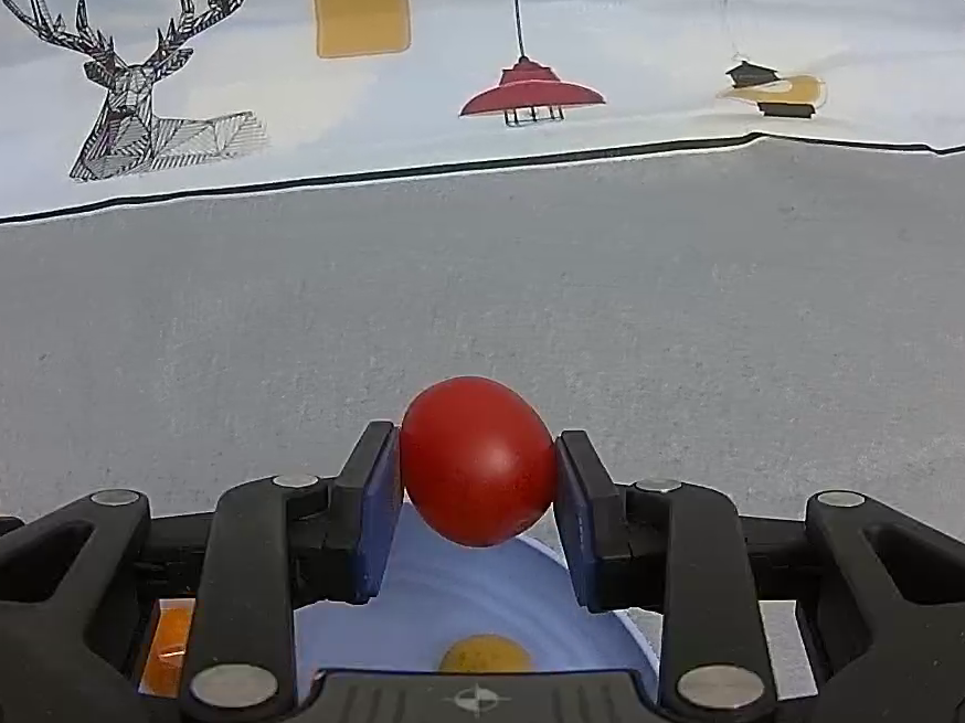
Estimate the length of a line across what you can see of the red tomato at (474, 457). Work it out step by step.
Real size: about 3.1 cm
Opposite edges: (426, 388), (524, 530)
Size in pixels = sqrt((524 - 426)^2 + (530 - 388)^2) = 173 px
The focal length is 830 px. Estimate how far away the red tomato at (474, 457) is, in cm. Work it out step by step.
Depth = focal length * real size / size in pixels = 830 * 3.1 / 173 = 14.9 cm
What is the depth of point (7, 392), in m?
0.336
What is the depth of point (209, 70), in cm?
51.8
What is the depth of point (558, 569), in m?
0.243
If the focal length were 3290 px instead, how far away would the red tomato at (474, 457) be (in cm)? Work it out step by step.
Depth = focal length * real size / size in pixels = 3290 * 3.1 / 173 = 59.0 cm
